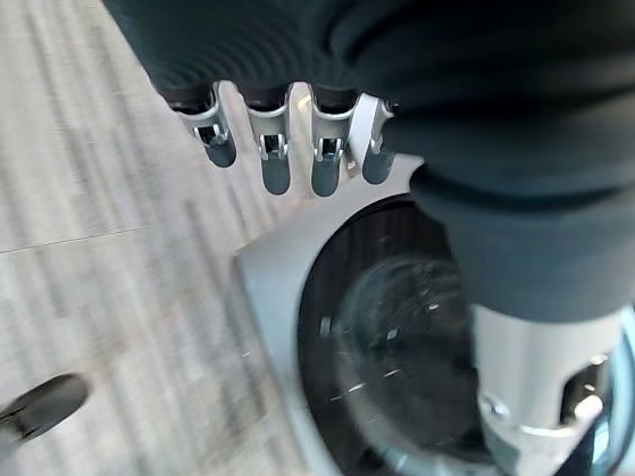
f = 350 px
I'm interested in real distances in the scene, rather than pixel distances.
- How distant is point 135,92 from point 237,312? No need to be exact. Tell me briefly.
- The estimated distance from point 135,92 to point 237,312 is 50 centimetres.
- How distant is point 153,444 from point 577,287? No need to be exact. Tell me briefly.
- The estimated distance from point 153,444 to point 577,287 is 70 centimetres.
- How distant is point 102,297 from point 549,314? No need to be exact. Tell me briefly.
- The estimated distance from point 102,297 to point 549,314 is 68 centimetres.
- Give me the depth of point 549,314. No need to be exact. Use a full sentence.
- Relative to the camera, point 549,314 sits at a depth of 7 centimetres.
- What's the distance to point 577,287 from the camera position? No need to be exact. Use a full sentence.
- Seen from the camera, point 577,287 lies at a depth of 6 centimetres.
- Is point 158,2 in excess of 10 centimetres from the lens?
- nope
